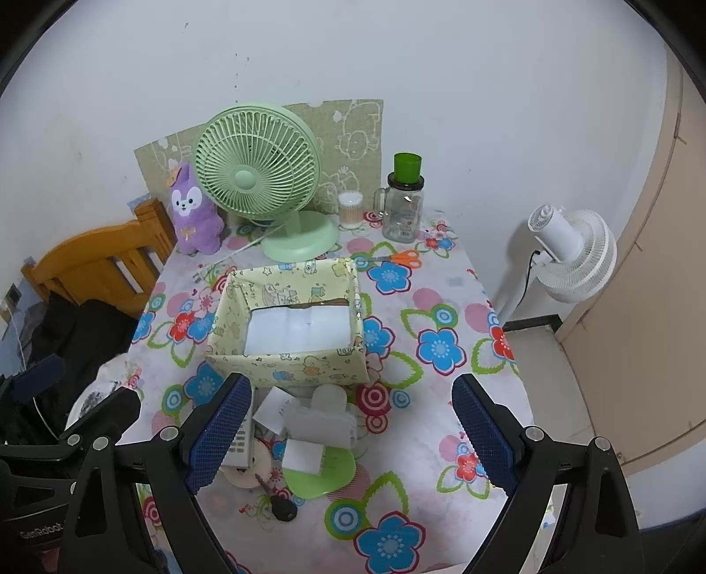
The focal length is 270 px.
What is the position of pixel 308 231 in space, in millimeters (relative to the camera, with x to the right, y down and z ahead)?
(-91, -151, 565)

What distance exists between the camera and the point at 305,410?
30.8 cm

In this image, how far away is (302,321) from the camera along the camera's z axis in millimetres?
436

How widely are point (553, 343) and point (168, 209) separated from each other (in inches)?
69.32

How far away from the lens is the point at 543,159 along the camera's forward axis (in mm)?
537

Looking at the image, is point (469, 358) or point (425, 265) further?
point (425, 265)

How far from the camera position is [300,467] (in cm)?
26.8

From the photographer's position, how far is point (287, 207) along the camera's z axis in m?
0.424

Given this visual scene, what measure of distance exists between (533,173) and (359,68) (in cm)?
53.9

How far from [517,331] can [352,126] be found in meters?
1.278

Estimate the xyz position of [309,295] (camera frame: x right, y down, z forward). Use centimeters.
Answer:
(-6.5, -1.1, 42.6)

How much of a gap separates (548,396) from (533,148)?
3.613ft

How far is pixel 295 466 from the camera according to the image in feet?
0.882

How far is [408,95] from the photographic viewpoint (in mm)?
438

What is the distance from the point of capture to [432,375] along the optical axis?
37.3cm

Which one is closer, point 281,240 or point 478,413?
point 478,413

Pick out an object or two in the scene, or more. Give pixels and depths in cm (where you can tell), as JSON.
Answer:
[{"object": "white floor fan", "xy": [569, 256], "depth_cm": 54.3}, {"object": "translucent plastic case", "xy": [324, 417], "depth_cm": 29.8}, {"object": "black-headed key", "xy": [283, 508], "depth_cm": 25.5}, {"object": "yellow cartoon-print box", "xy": [289, 369], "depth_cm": 31.3}, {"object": "white square block", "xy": [302, 455], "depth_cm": 27.8}, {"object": "white remote control", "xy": [242, 437]}]

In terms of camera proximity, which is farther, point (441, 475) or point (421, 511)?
point (441, 475)
